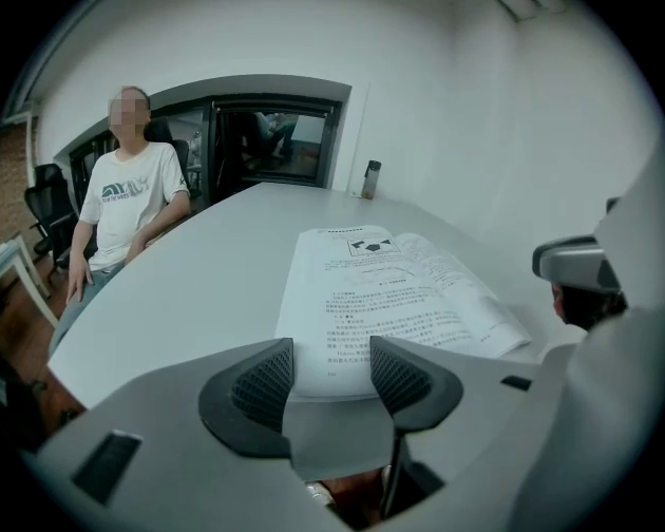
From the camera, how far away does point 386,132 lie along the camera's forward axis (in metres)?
0.738

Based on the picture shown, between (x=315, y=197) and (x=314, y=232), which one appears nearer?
(x=314, y=232)

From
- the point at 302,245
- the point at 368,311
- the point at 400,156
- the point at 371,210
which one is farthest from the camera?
the point at 400,156

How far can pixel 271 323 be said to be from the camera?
0.129m

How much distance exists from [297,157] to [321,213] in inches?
39.45

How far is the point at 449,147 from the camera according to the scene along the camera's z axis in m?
0.680

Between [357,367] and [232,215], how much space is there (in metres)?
0.374

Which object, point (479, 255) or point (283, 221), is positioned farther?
point (479, 255)

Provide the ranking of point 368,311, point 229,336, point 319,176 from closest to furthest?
point 229,336
point 368,311
point 319,176

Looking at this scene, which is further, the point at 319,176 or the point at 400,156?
the point at 319,176

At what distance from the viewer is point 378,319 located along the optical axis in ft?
0.443

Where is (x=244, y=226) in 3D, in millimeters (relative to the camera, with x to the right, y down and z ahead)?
(-170, -76, 281)

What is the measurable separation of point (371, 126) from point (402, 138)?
0.689 feet

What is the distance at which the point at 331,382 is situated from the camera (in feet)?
0.309

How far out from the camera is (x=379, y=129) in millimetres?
726

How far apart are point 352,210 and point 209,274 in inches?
17.40

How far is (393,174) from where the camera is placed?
88.1 cm

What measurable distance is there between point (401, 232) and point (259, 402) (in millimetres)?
427

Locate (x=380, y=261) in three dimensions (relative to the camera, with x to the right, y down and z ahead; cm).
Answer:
(6.3, -0.6, 20.4)

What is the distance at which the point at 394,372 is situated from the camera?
6.9 centimetres

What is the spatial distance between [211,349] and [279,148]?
1390 mm

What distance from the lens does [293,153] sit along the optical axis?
1.065m

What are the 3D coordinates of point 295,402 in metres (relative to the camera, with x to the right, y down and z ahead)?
(-0.025, 0.093, 0.088)
